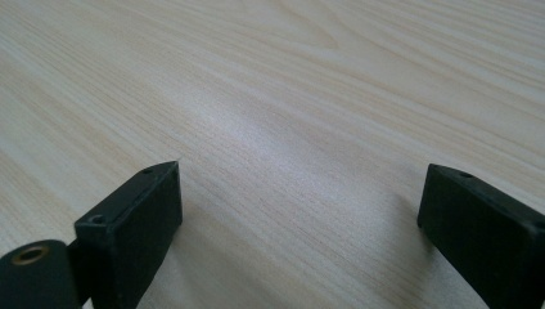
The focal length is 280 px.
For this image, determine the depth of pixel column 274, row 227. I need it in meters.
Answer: It's about 0.100 m away.
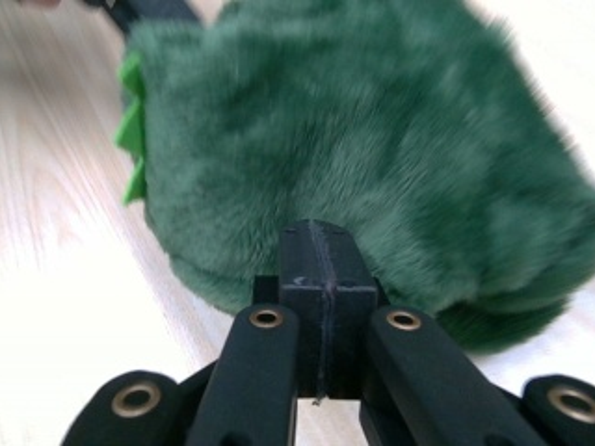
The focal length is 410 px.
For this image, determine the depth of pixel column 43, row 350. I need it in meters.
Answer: It's about 0.154 m away.
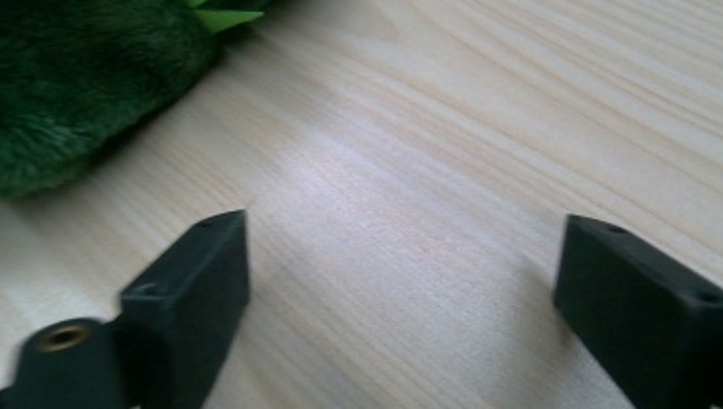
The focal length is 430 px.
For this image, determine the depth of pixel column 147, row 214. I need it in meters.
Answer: It's about 0.115 m away.
